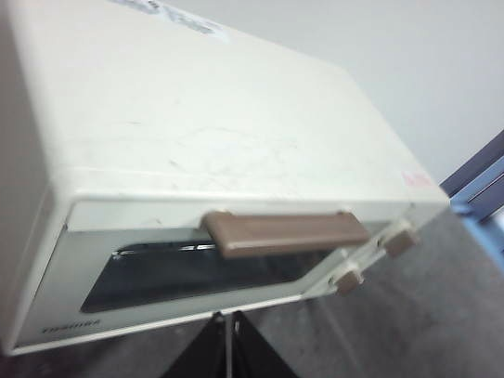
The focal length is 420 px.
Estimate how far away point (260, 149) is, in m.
0.283
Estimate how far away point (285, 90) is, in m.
0.367
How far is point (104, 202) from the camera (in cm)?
19.9
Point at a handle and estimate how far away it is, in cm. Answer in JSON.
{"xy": [239, 236], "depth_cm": 23.8}
